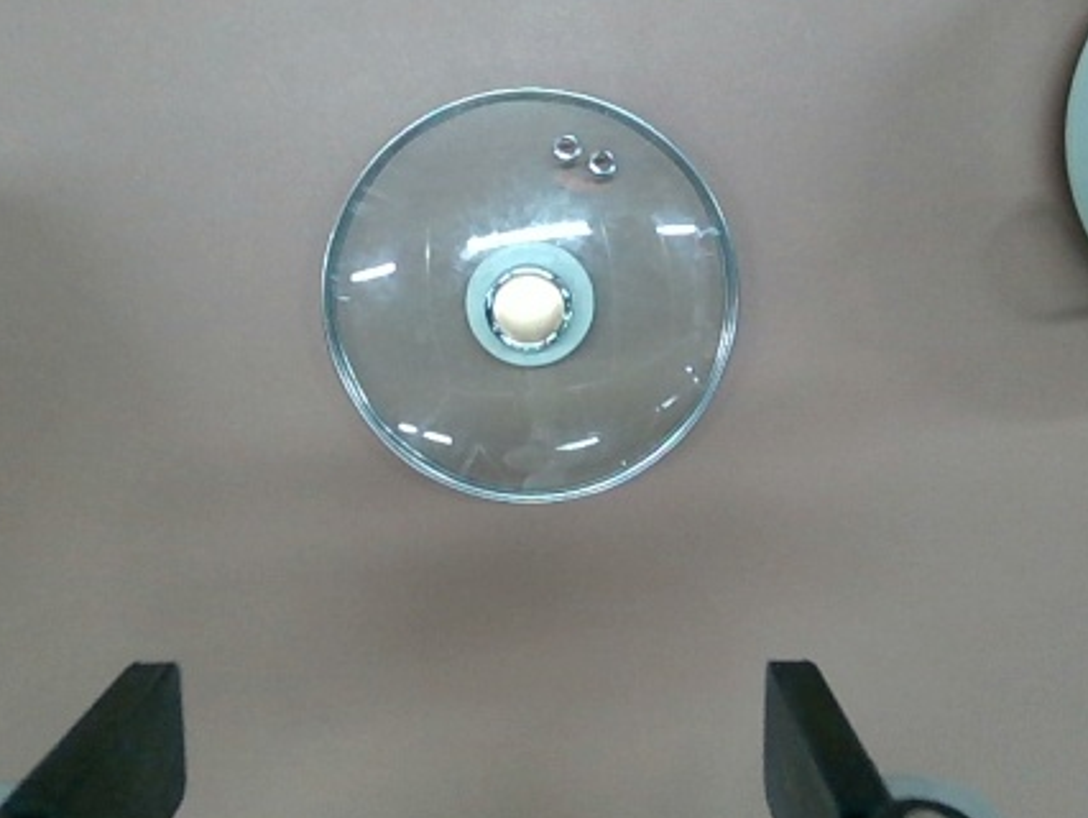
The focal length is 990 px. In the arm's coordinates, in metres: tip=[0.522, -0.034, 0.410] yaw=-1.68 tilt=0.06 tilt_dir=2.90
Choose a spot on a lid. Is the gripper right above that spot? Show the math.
Lid: at (527, 279)
Spot straight below the gripper: (526, 322)
Gap right in the picture ≈ 0.001 m
Gap up in the picture ≈ 0.023 m
Picture right, in the arm's axes = (cos(yaw), sin(yaw)) = (cos(-1.68), sin(-1.68)) = (-0.109, -0.994)
Picture up, in the arm's axes = (-sin(yaw), cos(yaw)) = (0.994, -0.109)
Move = gap right × picture right + gap up × picture up = 0.001 × (-0.109, -0.994) + 0.023 × (0.994, -0.109) = (0.023, -0.004) m
New position = tip + move = (0.522, -0.034) + (0.023, -0.004) = (0.545, -0.038) m
Distance to move = √(0.023² + (-0.004)²) = 0.023 m
Lined up (within 0.02 m)? 0.023 ≥ 0.02, so no
